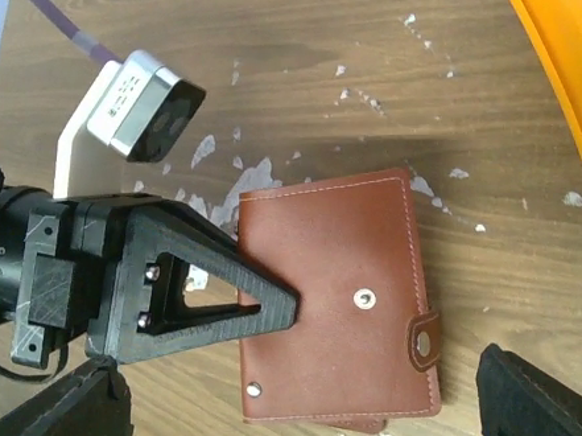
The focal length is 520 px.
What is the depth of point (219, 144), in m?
0.34
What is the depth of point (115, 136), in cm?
20.8
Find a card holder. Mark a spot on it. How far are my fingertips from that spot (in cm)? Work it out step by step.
Where the fingertips would meet: at (304, 383), depth ≈ 9.6 cm
Card holder: at (354, 367), depth ≈ 21.4 cm
Forward = object depth − fingertip depth = 21.4 − 9.6 = 11.8 cm
Right of the fingertips ≈ 2.1 cm
Down from the fingertips ≈ 3.4 cm
Total distance = √(forward² + right² + down²) = √(11.8² + 2.1² + 3.4²) = 12.5 cm
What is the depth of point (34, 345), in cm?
19.3
